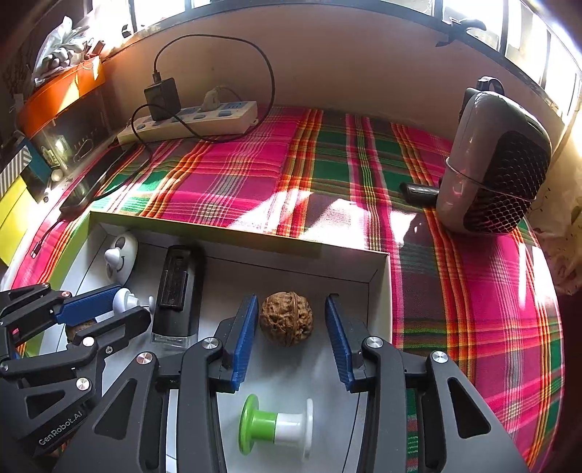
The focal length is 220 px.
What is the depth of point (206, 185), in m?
0.20
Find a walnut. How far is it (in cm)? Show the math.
Location: (286, 318)
Endpoints: (259, 319), (313, 317)
Span in pixels = sqrt((313 - 259)^2 + (319 - 317)^2) = 54 px
True span: about 2.8 cm
Depth = focal length * true span / span in pixels = 220 * 2.8 / 54 = 11.4 cm
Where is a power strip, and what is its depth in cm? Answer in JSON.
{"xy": [189, 122], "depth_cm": 26.0}
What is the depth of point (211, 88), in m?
0.32
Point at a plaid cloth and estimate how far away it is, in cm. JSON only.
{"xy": [255, 178], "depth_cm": 20.9}
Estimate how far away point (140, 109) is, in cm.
34.9
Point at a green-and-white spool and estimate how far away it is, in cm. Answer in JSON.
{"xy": [276, 426], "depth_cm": 7.3}
